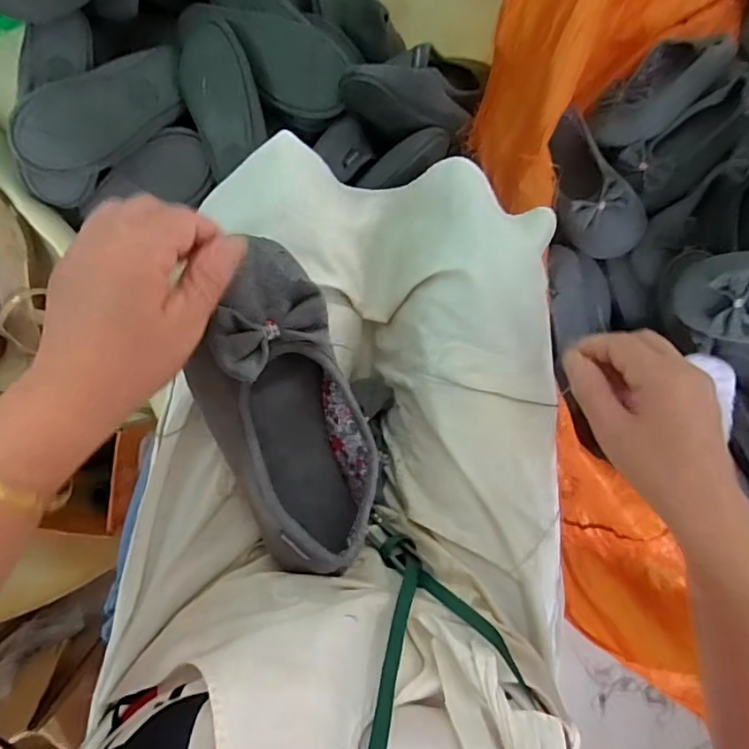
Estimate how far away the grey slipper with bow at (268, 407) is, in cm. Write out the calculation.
Edges: (228, 288), (357, 556)
Real span ≈ 19.4 cm
Span in the image = √((357 - 228)² + (556 - 288)²) = 297 px
Focal length ≈ 540 px
Depth = focal length · real span / span in the image = 540 · 19.4 / 297 = 35.3 cm
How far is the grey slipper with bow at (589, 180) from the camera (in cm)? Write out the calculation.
Edges: (554, 132), (636, 246)
Real span ≈ 19.1 cm
Span in the image = √((636 - 554)² + (246 - 132)²) = 140 px
Depth = focal length · real span / span in the image = 540 · 19.1 / 140 = 73.7 cm
